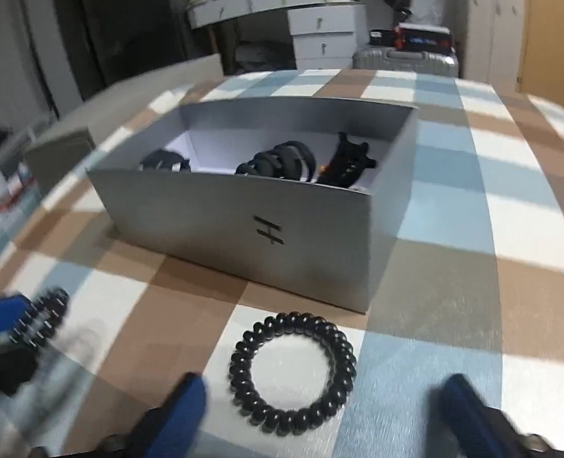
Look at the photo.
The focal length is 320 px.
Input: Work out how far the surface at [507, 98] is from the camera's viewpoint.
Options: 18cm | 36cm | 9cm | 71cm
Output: 36cm
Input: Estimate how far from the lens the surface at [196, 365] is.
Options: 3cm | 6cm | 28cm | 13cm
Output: 13cm
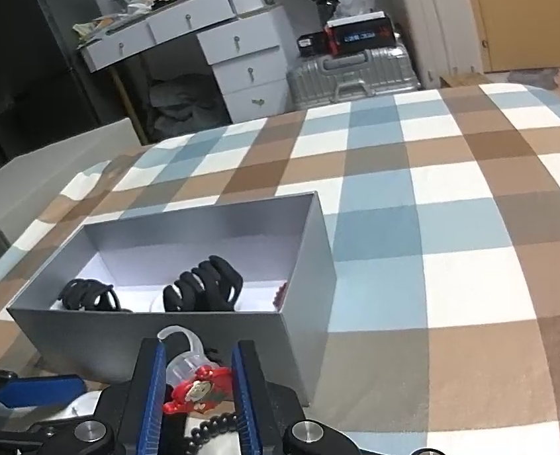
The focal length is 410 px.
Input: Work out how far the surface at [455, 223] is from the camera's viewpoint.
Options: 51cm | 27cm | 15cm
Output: 27cm
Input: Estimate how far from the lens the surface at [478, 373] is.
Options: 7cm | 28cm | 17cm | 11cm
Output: 17cm
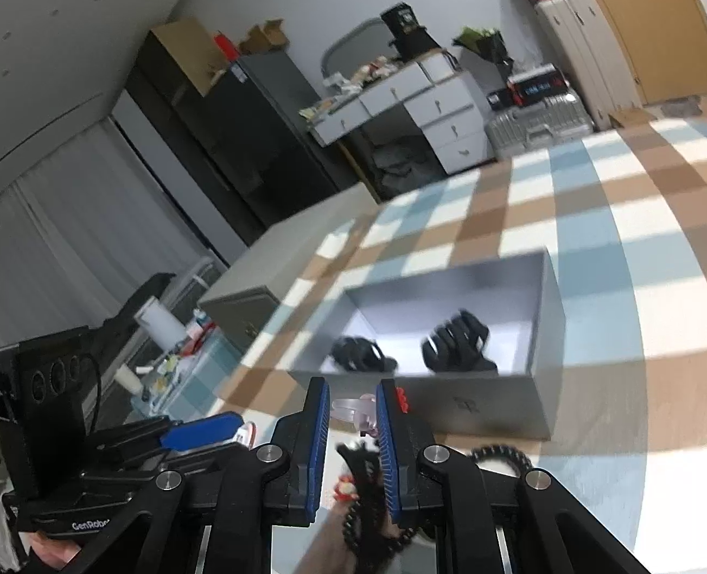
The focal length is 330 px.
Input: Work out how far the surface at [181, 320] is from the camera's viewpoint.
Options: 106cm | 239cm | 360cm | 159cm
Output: 159cm
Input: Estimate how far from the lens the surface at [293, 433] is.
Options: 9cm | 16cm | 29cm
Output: 9cm
